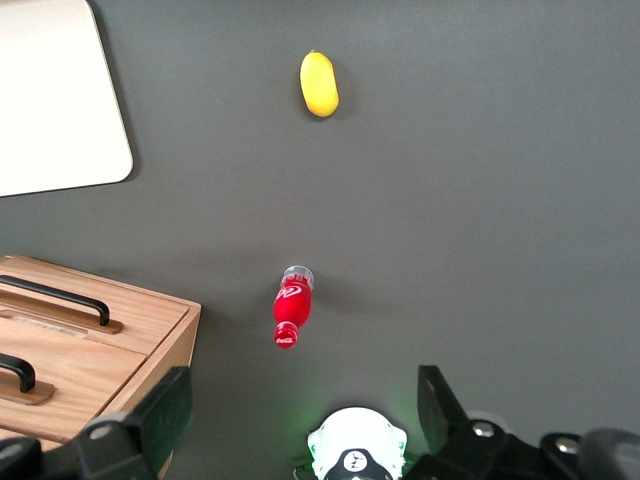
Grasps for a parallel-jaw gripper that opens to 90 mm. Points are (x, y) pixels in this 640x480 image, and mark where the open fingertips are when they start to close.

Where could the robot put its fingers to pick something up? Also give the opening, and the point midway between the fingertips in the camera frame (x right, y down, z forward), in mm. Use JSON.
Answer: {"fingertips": [[267, 315], [305, 342]], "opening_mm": 64, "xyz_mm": [-51, 118, 517]}

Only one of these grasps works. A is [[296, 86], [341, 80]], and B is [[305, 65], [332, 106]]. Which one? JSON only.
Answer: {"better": "A", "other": "too_narrow"}

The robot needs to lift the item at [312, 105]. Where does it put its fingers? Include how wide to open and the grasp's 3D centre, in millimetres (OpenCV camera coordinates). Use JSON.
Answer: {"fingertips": [[296, 91], [341, 80]], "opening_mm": 67, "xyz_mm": [-8, -221, 549]}

